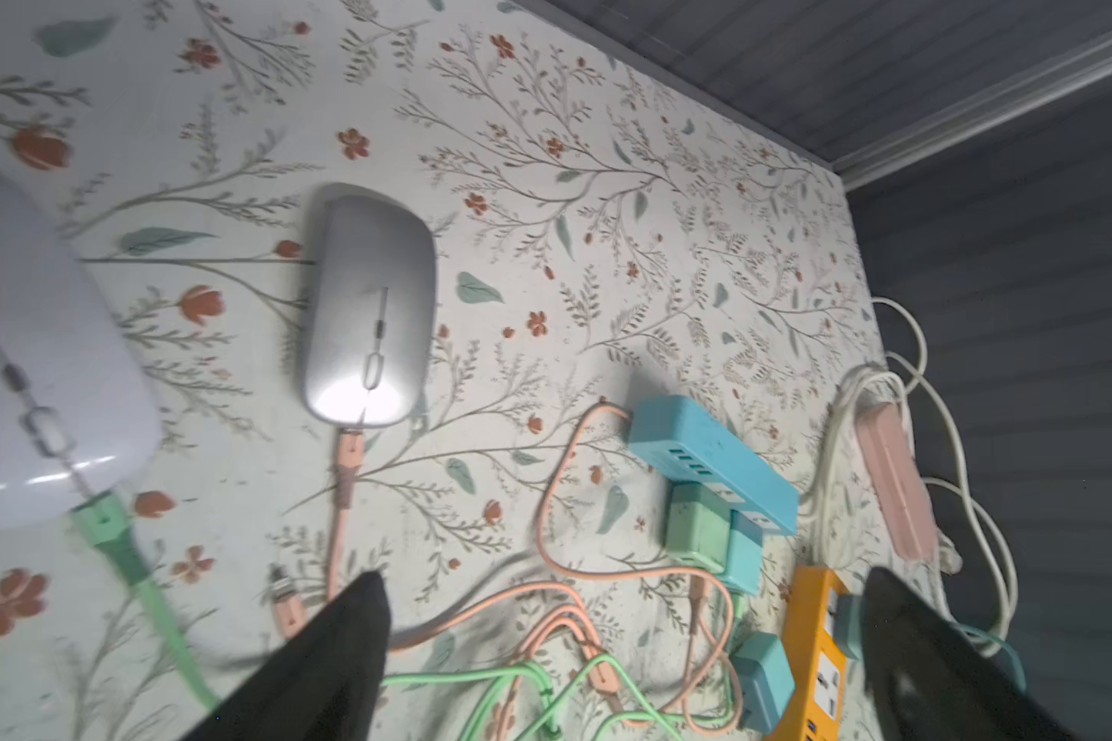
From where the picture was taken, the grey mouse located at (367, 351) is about 239 millimetres away.
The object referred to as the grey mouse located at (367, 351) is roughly 109 millimetres long.
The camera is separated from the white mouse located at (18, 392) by 164 millimetres.
